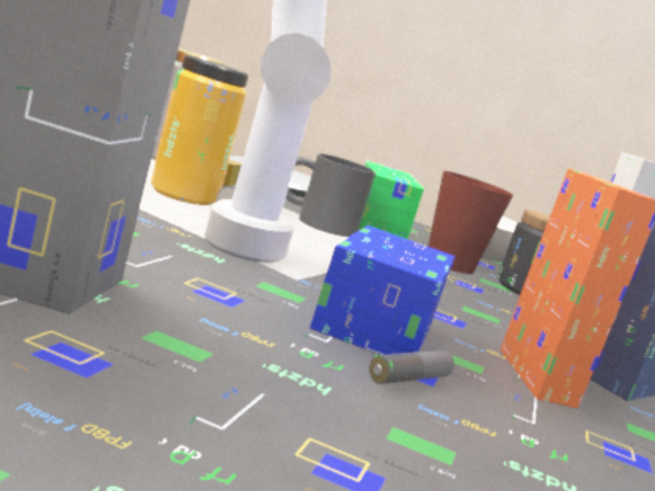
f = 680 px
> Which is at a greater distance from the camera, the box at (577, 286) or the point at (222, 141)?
point at (222, 141)
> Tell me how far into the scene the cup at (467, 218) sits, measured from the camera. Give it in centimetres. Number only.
77.2
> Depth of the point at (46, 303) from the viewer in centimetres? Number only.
40.8
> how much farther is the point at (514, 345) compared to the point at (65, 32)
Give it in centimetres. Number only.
15.9
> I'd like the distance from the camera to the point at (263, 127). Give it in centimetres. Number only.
59.0
